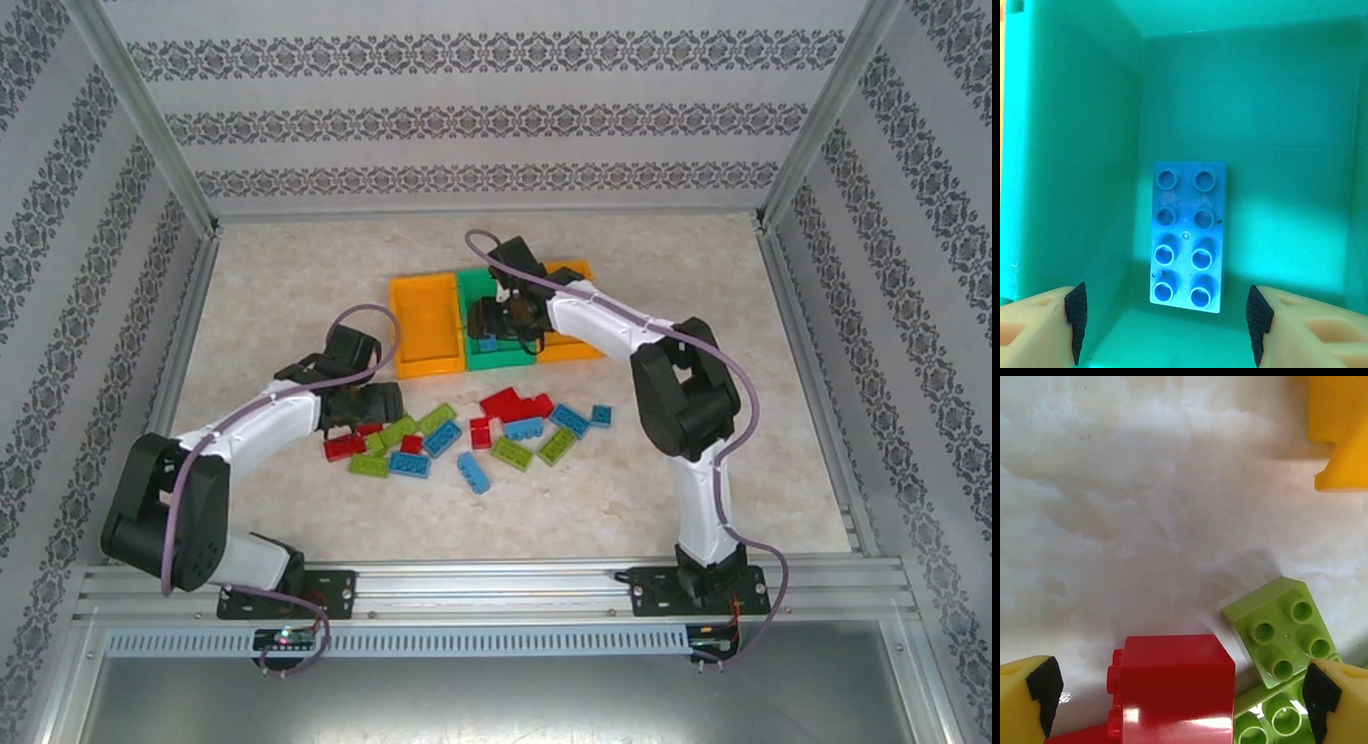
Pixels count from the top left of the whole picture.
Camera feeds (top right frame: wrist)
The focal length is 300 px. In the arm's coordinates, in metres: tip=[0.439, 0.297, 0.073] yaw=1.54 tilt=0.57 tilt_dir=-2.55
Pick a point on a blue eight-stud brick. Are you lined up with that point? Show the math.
Blue eight-stud brick: at (1187, 237)
Spot straight below the gripper: (1196, 270)
Gap right in the image ≈ -0.004 m
Gap up in the image ≈ 0.013 m
Image right, in the arm's axes = (cos(yaw), sin(yaw)) = (cos(1.54), sin(1.54)) = (0.031, 1.000)
Image up, in the arm's axes = (-sin(yaw), cos(yaw)) = (-1.000, 0.031)
Move = gap right × image right + gap up × image up = -0.004 × (0.031, 1.000) + 0.013 × (-1.000, 0.031) = (-0.013, -0.004) m
Target = tip + move = (0.439, 0.297) + (-0.013, -0.004) = (0.426, 0.293) m
Length of the move = √((-0.013)² + (-0.004)²) = 0.014 m
Lined up (within 0.02 m)? 0.014 < 0.02, so yes
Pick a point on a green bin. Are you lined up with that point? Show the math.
Green bin: at (1072, 153)
Spot straight below the gripper: (1196, 270)
Gap right in the image ≈ -0.034 m
Gap up in the image ≈ 0.047 m
Image right, in the arm's axes = (cos(yaw), sin(yaw)) = (cos(1.54), sin(1.54)) = (0.031, 1.000)
Image up, in the arm's axes = (-sin(yaw), cos(yaw)) = (-1.000, 0.031)
Move = gap right × image right + gap up × image up = -0.034 × (0.031, 1.000) + 0.047 × (-1.000, 0.031) = (-0.048, -0.033) m
Target = tip + move = (0.439, 0.297) + (-0.048, -0.033) = (0.391, 0.264) m
Length of the move = √((-0.048)² + (-0.033)²) = 0.058 m
Lined up (within 0.02 m)? 0.058 ≥ 0.02, so no
